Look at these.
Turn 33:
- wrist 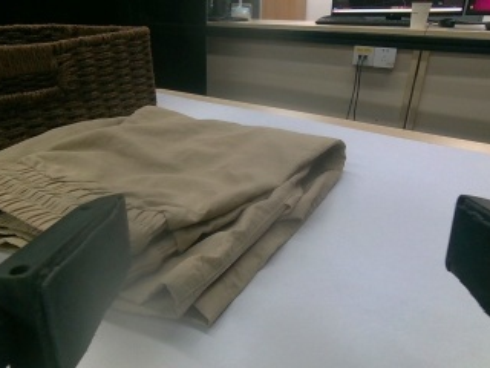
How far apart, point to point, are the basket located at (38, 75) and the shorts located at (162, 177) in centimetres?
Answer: The segment joining the basket located at (38, 75) and the shorts located at (162, 177) has a length of 22.2 centimetres.
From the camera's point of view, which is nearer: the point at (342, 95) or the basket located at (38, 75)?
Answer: Comparing the point at (342, 95) with the basket located at (38, 75), the nearer to the camera is the basket located at (38, 75).
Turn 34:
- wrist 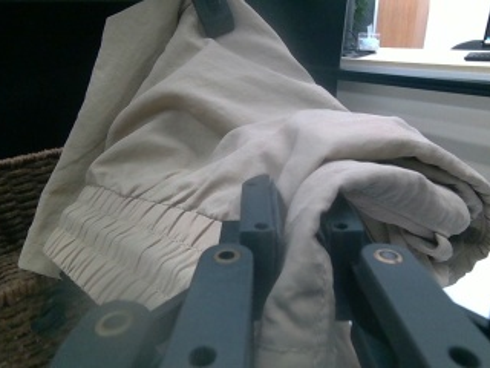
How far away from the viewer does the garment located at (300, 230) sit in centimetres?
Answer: The garment located at (300, 230) is at a depth of 8.3 centimetres.
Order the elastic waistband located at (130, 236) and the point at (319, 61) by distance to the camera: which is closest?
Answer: Of the elastic waistband located at (130, 236) and the point at (319, 61), the lower depth value goes to the elastic waistband located at (130, 236).
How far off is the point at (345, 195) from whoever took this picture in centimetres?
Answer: The range from the camera to the point at (345, 195) is 9.3 centimetres.
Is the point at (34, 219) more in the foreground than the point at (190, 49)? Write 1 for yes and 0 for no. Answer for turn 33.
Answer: 1
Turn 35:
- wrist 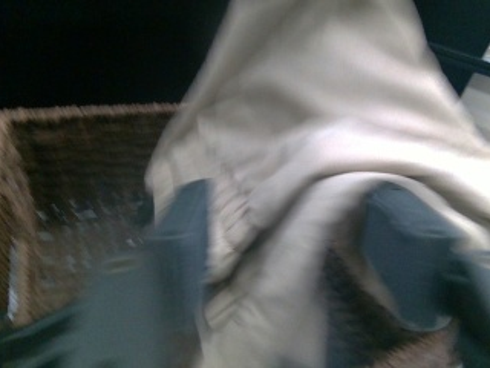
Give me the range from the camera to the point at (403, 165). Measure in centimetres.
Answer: Measured from the camera, the point at (403, 165) is 10.1 centimetres away.
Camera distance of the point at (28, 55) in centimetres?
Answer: By my estimate, the point at (28, 55) is 80.9 centimetres from the camera.
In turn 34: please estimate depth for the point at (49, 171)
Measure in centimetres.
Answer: The depth at the point at (49, 171) is 43.4 centimetres.
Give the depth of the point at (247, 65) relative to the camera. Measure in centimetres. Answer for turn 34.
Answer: Along the camera's viewing axis, the point at (247, 65) is 21.1 centimetres out.
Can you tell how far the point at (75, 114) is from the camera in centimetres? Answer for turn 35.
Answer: Relative to the camera, the point at (75, 114) sits at a depth of 27.7 centimetres.
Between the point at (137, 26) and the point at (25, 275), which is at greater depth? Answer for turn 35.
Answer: Checking the point at (137, 26) against the point at (25, 275), the farther from the camera turns out to be the point at (137, 26).
